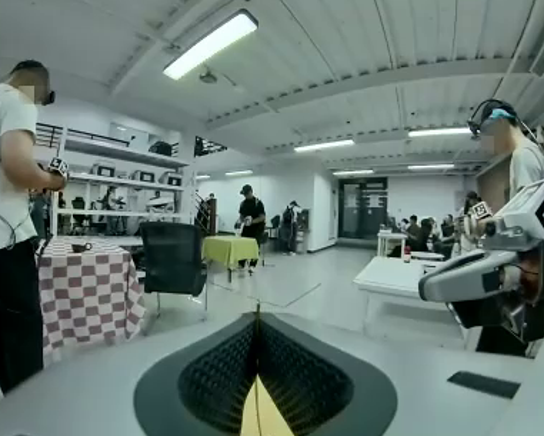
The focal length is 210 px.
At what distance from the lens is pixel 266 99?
3541 mm

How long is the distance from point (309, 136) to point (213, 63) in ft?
10.855

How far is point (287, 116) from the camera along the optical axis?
166.05 inches

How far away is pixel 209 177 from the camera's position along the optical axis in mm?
6759

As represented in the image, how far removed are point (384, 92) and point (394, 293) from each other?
11.490 feet

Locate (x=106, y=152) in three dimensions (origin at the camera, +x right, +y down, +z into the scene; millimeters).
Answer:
(-2421, -964, 2573)

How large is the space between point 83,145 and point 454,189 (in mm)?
8570

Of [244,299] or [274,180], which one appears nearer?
[244,299]

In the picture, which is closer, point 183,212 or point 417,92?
point 417,92

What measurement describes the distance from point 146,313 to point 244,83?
347.4cm

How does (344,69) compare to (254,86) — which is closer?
(344,69)

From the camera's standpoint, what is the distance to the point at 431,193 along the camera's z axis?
5.693 metres

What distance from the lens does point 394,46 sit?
1982mm

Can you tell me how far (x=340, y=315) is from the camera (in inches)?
100.20

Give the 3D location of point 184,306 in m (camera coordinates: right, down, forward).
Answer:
(-1.022, 1.064, 2.341)

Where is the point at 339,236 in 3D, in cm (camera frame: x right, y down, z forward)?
(220.5, 61.3, 694.7)

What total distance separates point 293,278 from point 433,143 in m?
4.937

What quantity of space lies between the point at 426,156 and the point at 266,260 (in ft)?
17.863

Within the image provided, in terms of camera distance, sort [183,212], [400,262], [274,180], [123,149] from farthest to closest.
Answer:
[274,180] > [183,212] > [123,149] > [400,262]

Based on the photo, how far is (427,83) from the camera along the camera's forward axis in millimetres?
2579

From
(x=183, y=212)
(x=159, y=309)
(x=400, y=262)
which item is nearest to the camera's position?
(x=400, y=262)

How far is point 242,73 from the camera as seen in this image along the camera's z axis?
2790 millimetres

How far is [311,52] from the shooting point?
7.494ft
